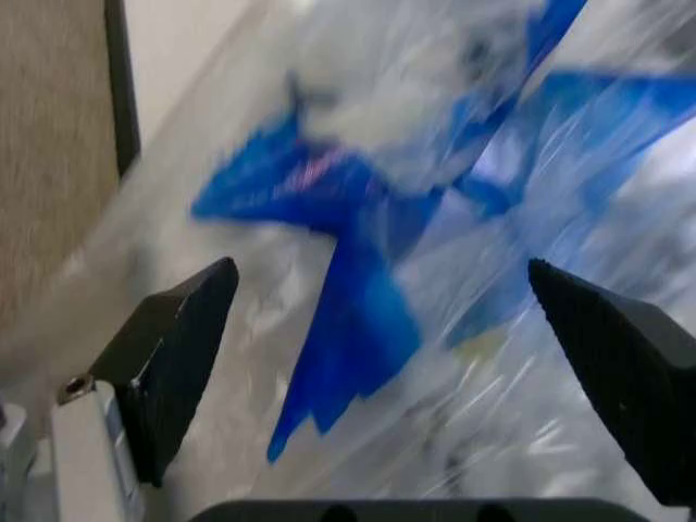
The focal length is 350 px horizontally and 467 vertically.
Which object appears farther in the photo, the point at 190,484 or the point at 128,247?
the point at 128,247

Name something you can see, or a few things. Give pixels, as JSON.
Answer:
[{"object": "bag", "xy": [360, 272]}]

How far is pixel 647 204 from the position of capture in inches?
6.44

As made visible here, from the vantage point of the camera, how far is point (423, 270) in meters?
0.224

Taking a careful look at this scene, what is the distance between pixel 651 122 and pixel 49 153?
0.595m

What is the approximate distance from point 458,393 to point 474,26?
0.170 m

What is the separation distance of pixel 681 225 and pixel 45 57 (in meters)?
0.702

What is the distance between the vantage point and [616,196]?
0.569 ft

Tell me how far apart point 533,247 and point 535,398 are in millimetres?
62

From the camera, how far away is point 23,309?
0.352 m

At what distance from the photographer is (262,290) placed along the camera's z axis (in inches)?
11.15

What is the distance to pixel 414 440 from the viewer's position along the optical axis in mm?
189

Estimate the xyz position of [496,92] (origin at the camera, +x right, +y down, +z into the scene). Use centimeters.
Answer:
(9.6, -8.0, 22.2)

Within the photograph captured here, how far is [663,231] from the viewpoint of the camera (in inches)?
6.11

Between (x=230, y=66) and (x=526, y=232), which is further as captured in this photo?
(x=230, y=66)

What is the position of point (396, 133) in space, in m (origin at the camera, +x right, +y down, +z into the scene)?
(0.036, -0.066, 0.242)

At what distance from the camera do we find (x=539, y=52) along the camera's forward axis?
21.2 centimetres

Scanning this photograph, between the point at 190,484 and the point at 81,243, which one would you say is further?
the point at 81,243
